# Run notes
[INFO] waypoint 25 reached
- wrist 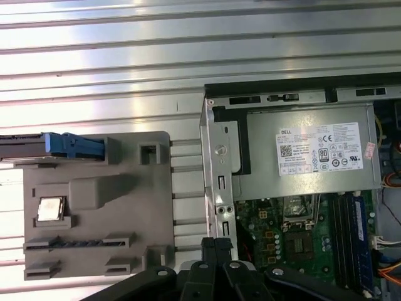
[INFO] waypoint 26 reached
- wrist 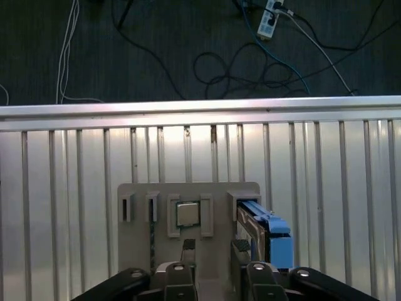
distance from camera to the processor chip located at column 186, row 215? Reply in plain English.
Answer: I'd estimate 35.2 cm.
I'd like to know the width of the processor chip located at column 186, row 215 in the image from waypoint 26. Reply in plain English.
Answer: Close to 3.1 cm.
